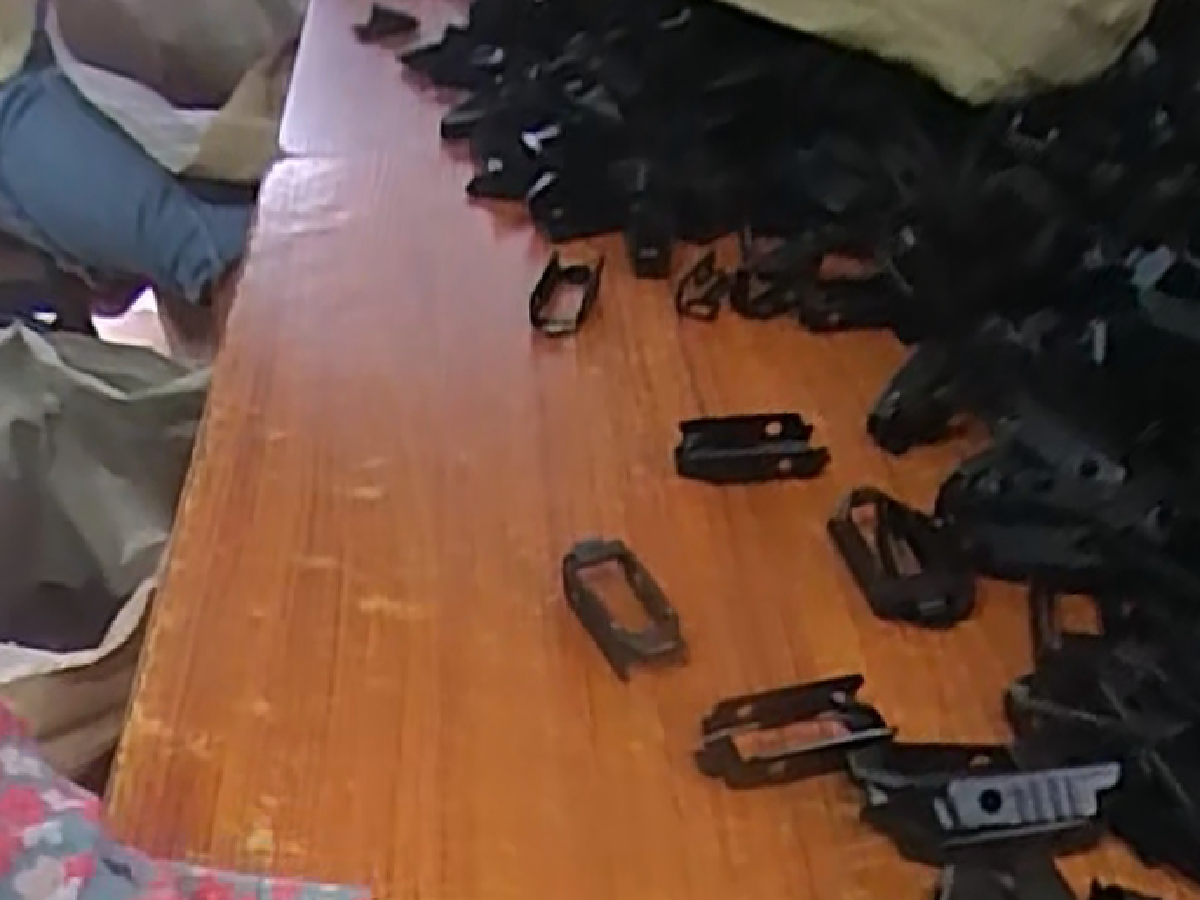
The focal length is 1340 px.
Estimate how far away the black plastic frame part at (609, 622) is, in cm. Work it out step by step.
Edge pixels: (577, 541), (663, 665)
Real size ≈ 4.4 cm
Size in the image = √((663 − 577)² + (665 − 541)²) = 151 px
Distance = focal length × real size ÷ size in the image = 1340 × 4.4 ÷ 151 = 39.0 cm
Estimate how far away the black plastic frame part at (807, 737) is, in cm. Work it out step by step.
Edge pixels: (694, 760), (884, 718)
Real size ≈ 5.2 cm
Size in the image = √((884 − 694)² + (760 − 718)²) = 195 px
Distance = focal length × real size ÷ size in the image = 1340 × 5.2 ÷ 195 = 35.7 cm
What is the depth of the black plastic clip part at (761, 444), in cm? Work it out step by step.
Edge pixels: (673, 459), (827, 450)
Real size ≈ 5.2 cm
Size in the image = √((827 − 673)² + (459 − 450)²) = 154 px
Distance = focal length × real size ÷ size in the image = 1340 × 5.2 ÷ 154 = 45.2 cm
